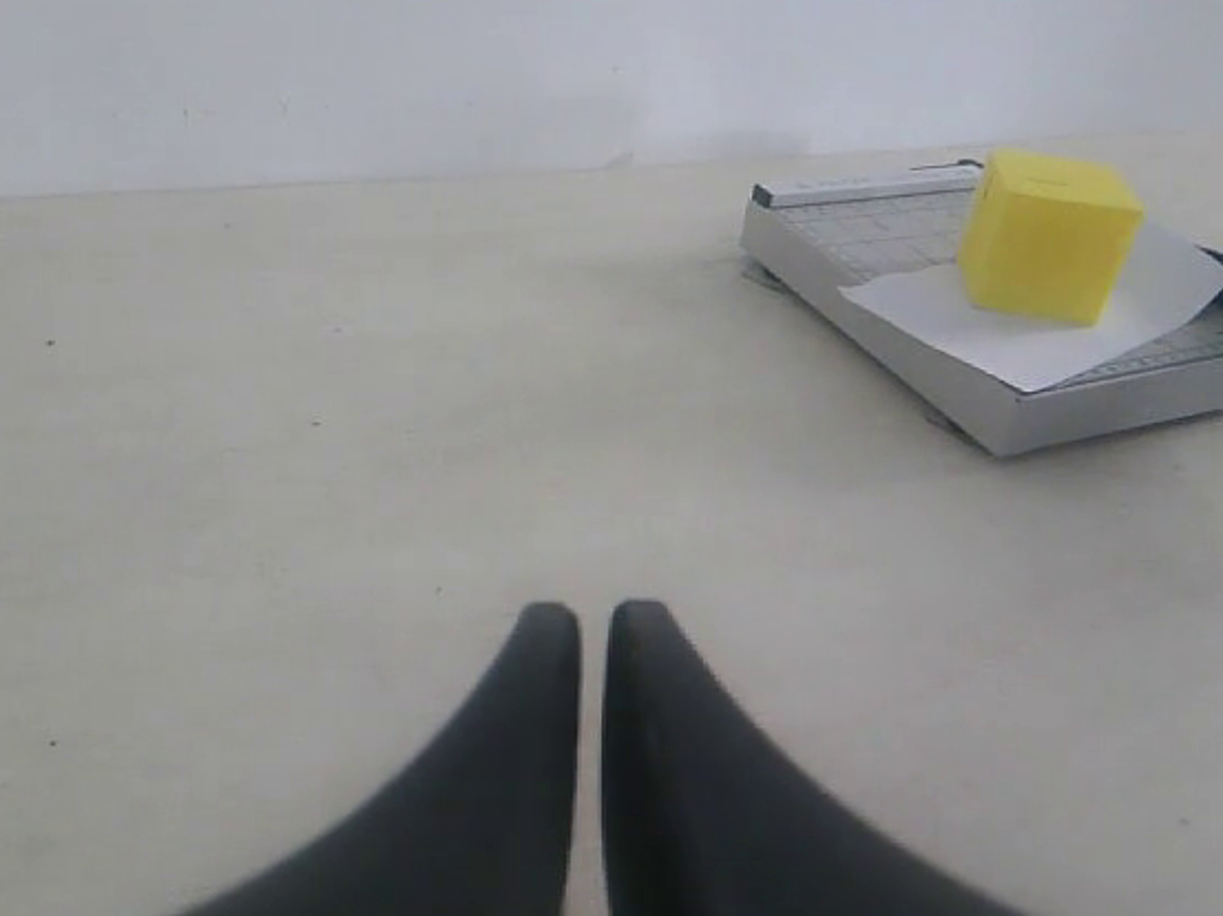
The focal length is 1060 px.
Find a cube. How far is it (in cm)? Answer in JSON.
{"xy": [1053, 224], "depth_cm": 50.0}
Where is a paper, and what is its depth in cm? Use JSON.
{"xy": [1171, 279], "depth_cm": 56.1}
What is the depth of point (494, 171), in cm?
70.2
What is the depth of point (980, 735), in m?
0.351
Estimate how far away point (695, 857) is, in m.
0.067
